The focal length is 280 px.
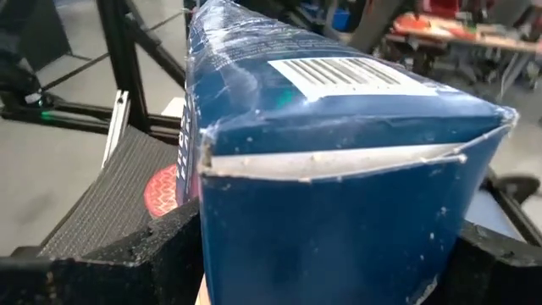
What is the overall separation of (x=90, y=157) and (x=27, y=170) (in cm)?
34.2

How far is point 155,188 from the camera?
40.0cm

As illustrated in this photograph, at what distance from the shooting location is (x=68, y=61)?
9.347 feet

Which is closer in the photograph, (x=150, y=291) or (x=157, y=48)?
(x=150, y=291)

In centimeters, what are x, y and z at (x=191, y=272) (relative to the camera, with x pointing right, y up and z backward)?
(-2.3, -3.4, -8.0)

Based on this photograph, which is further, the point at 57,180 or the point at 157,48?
the point at 57,180

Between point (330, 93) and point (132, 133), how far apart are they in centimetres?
55.6

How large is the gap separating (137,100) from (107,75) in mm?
2643

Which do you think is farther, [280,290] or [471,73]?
[471,73]

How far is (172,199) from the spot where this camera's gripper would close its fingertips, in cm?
32.3

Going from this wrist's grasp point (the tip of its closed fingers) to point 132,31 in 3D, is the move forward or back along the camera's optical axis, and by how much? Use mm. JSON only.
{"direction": "forward", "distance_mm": 367}

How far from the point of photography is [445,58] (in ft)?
9.355

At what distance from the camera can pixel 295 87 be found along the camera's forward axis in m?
0.067

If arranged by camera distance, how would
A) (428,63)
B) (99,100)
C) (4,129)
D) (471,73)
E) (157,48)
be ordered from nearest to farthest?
(157,48)
(4,129)
(99,100)
(428,63)
(471,73)

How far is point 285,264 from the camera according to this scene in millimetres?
67

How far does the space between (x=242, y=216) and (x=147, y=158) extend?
50.2 centimetres

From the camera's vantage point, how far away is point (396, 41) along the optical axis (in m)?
2.833

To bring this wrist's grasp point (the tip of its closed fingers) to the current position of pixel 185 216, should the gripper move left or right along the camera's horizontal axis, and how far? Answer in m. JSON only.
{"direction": "left", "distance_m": 0.036}

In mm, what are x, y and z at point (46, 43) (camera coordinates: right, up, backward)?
(-2159, 1061, -2581)

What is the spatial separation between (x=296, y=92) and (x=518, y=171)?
2652mm

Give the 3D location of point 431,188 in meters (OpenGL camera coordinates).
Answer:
(0.035, -0.007, -0.060)

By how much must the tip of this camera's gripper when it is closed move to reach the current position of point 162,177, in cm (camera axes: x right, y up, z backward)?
(-17.9, -1.7, -30.8)

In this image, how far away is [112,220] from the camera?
406mm

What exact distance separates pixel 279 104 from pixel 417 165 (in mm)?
32

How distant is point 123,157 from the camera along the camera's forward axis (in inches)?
19.48

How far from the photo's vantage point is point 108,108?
26.11 inches

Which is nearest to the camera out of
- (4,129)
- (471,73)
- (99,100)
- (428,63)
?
(4,129)
